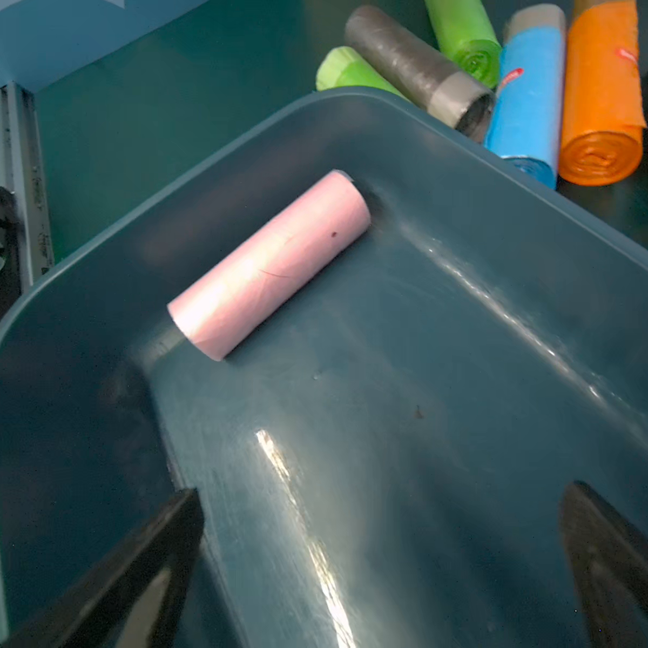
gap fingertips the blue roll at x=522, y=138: 215 mm
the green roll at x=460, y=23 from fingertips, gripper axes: 67 mm to the right, 146 mm up, 282 mm forward
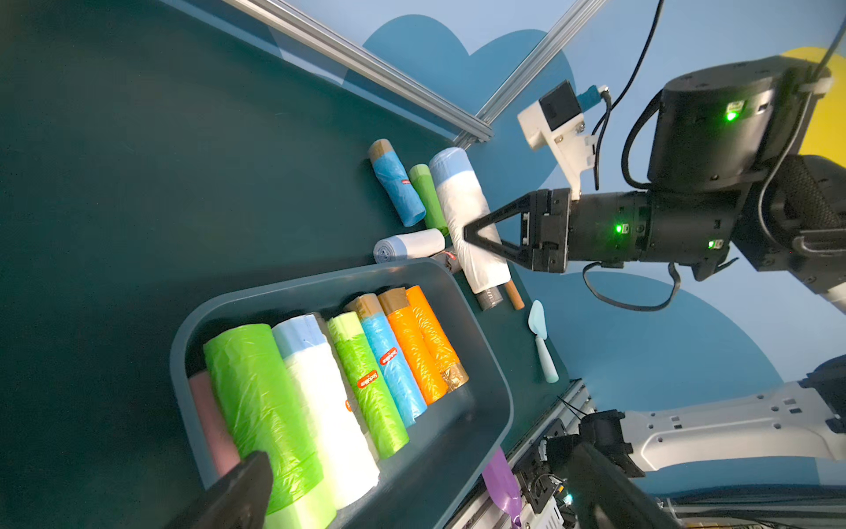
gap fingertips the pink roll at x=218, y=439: 188 mm
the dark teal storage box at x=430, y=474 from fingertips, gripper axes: 15 mm to the right, 246 mm down, 150 mm forward
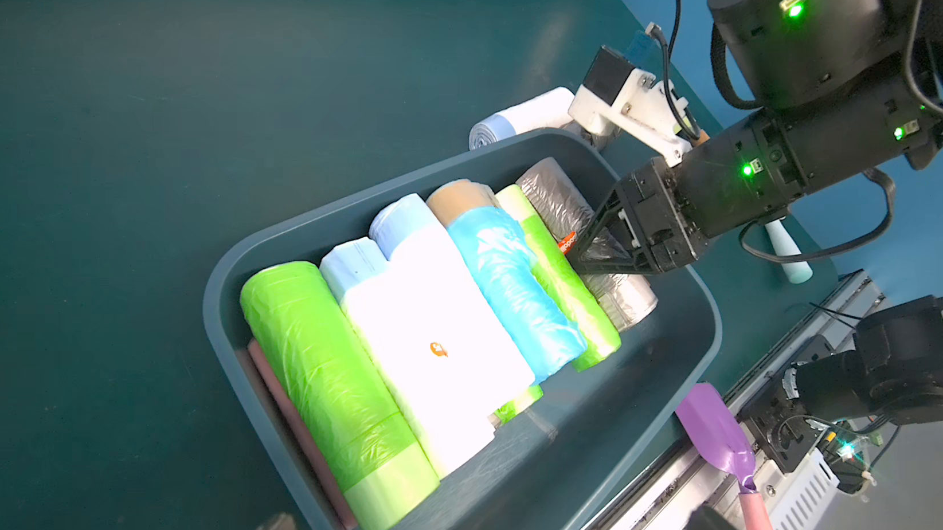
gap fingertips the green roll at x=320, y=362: 140 mm
